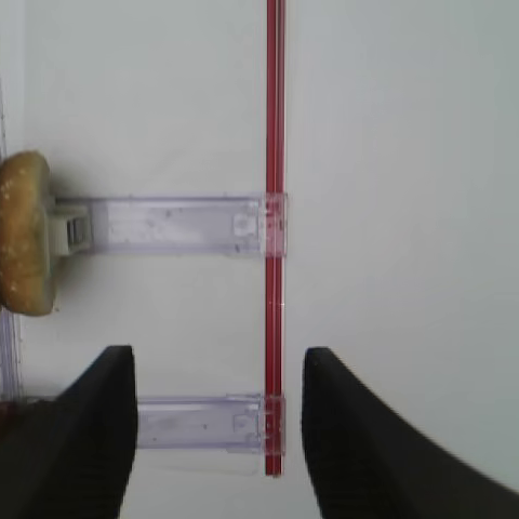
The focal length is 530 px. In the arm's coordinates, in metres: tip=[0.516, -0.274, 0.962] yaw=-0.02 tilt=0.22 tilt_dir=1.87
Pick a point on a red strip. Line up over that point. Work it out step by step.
Red strip: pixel (271, 276)
Where the gripper would land: (239, 240)
Error right in the image ≈ 0.019 m
Error up in the image ≈ -0.022 m
Image right, in the arm's axes = (cos(yaw), sin(yaw)) = (cos(-0.02), sin(-0.02)) = (1.000, -0.020)
Image up, in the arm's axes = (-sin(yaw), cos(yaw)) = (0.020, 1.000)
Move = error right × image right + error up × image up = 0.019 × (1.000, -0.020) + (-0.022) × (0.020, 1.000) = (0.019, -0.022) m
Goal = tip + move = (0.516, -0.274) + (0.019, -0.022) = (0.535, -0.296) m
Distance to move = √(0.019² + (-0.022)²) = 0.029 m
Lined up before moving (within 0.02 m)? 0.029 ≥ 0.02, so no
